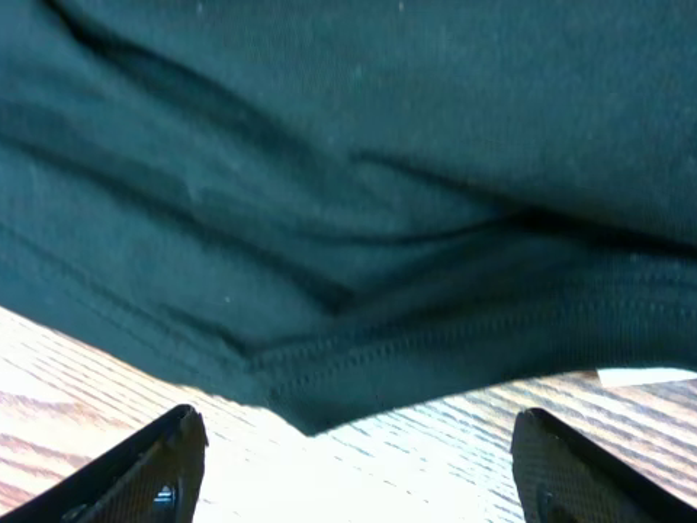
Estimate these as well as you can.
[INFO] approach-axis distance from the fingertips to the black garment seen at 366,205 (millimeters): 49
[INFO] sideways and up-down fingertip shift to the black garment seen at 366,205 (millimeters): right 2, then up 32
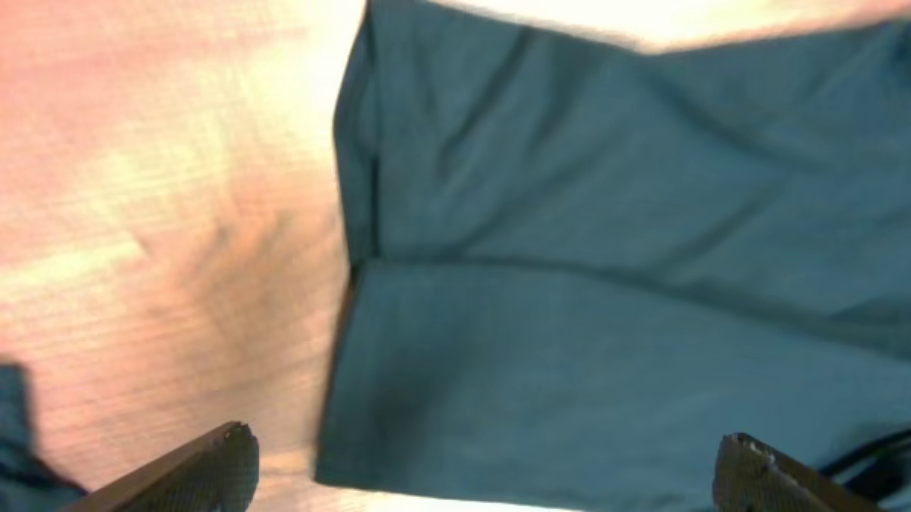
[INFO] approach-axis distance from the fingertips to the black fabric seen at 661,250 (millimeters): 193
[INFO] sideways and up-down fingertip shift to the dark cloth seen at 38,492 (millimeters): left 212, then down 121
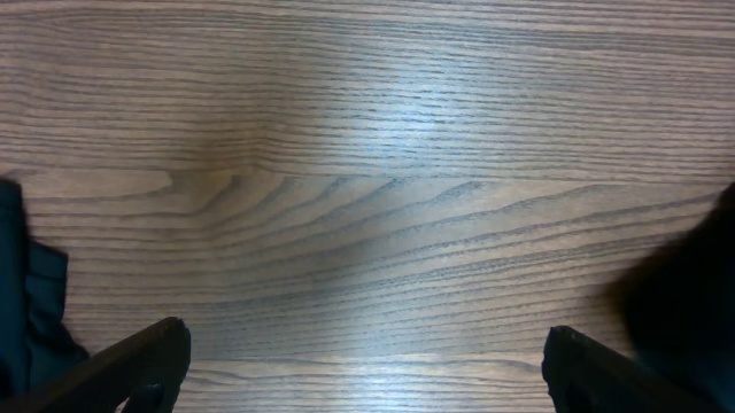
[INFO] approach-axis distance from the fingertips to the black garment seen at 39,349 (millimeters): 86
[INFO] sideways and up-down fingertip shift to the black garment seen at 39,349 (millimeters): left 192, then down 97
